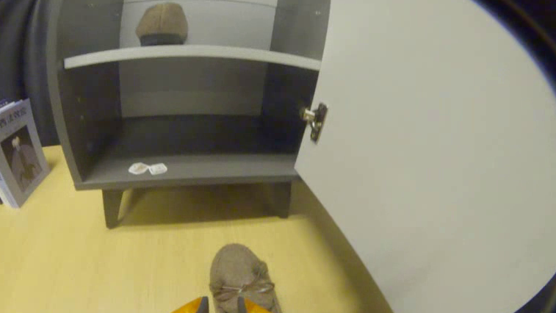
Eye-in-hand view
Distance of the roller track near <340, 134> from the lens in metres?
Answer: not in frame
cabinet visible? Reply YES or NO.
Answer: YES
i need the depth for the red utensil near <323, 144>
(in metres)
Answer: no red utensil in this image
